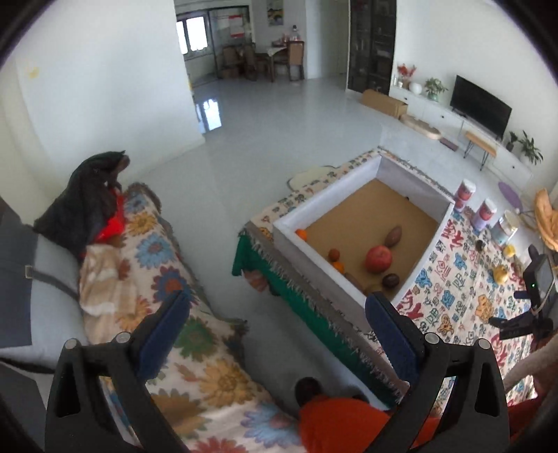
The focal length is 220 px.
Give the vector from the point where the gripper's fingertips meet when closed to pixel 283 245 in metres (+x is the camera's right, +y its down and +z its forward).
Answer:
(0.016, -0.002, 0.356)

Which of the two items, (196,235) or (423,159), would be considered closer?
(196,235)

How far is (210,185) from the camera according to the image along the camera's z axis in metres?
1.556

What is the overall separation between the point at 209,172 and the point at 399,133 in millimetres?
2139

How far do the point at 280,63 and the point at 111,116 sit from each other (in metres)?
3.458

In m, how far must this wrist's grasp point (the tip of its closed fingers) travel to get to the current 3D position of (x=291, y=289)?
0.386

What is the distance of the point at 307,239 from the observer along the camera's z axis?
559 millimetres

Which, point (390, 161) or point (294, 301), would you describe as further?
point (390, 161)

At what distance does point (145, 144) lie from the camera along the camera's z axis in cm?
152.6

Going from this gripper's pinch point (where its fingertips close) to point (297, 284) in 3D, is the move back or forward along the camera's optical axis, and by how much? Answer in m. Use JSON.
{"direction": "forward", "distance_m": 0.338}

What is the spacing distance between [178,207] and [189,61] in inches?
173.64

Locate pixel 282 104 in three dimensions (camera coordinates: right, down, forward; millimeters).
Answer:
(83, -1718, 2584)

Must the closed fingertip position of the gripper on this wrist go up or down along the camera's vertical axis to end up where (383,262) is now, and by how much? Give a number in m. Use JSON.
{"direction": "down", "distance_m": 0.039}

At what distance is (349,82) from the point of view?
108.97 inches

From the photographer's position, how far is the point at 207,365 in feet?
1.406

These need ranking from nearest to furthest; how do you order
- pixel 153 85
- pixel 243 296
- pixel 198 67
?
pixel 243 296, pixel 153 85, pixel 198 67

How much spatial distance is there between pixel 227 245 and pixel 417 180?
1008mm

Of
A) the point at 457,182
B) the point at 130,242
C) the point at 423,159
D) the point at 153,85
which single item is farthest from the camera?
the point at 423,159

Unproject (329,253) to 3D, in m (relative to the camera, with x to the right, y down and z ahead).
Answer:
(0.131, 0.057, 0.514)

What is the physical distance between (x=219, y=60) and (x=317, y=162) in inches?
173.51

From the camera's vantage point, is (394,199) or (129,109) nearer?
(394,199)

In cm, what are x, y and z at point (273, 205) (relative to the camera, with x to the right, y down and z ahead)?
(-0.9, -7.5, 64.5)

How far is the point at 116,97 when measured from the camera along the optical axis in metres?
1.082

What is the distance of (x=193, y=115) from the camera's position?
5.428 feet

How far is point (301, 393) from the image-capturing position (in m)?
0.677

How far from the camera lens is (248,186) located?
152.0cm

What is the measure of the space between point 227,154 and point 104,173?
49.37 inches
